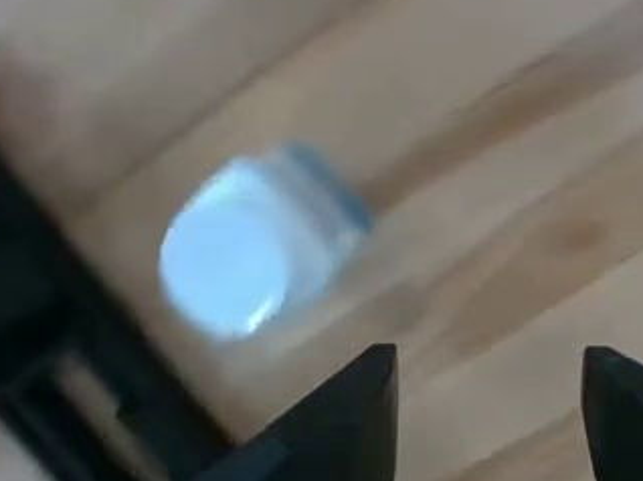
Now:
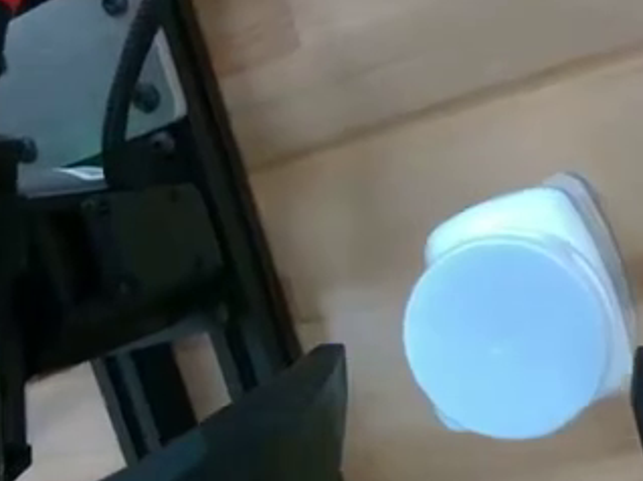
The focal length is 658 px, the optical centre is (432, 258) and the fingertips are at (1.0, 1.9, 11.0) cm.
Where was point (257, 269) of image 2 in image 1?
[94, 291]
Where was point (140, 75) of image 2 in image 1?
out of view
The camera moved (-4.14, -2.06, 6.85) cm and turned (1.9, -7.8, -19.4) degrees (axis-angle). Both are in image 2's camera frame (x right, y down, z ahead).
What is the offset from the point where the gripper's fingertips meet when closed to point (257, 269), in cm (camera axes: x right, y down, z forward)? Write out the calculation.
Same point in image 1: (94, 291)
Lens distortion: small
Corrected for the turn = (94, 291) rotated by (-1.9, 7.8, 19.4) degrees = (203, 217)
Parallax in x = 203 - 257 = -54 px
Pixels from centre = 203 - 432 = -229 px
Depth = (focal length * move right - pixels from centre * move ahead) / parallax = (658 * (-4.14) - (-229) * 6.85) / (-54) = (-2724.12 - (-1568.65)) / (-54) = -1155.47 / (-54) = 21.4 cm
Right of the camera = (x - centre x) * depth / focal length = (257 - 432) * 21.4 / 658 = -5.7 cm
Down from the camera = (y - centre y) * depth / focal length = (269 - 258) * 21.4 / 658 = 0.4 cm
Offset = (right, down, depth) - fingertips = (-5.7, 0.4, 21.4) - (1.0, 1.9, 11.0) = (-6.7, -1.5, 10.4) cm
Between the fingers? no
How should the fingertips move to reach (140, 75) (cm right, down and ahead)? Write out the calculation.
Same point in image 1: out of view, so can't triangulate
Depth by eye ~ 18.7 cm
Right of the camera = (x - centre x) * depth / focal length = (140 - 432) * 18.7 / 658 = -8.3 cm
Down from the camera = (y - centre y) * depth / focal length = (75 - 258) * 18.7 / 658 = -5.2 cm
Offset = (right, down, depth) - fingertips = (-8.3, -5.2, 18.7) - (1.0, 1.9, 11.0) = (-9.3, -7.1, 7.7) cm
Between the fingers? no
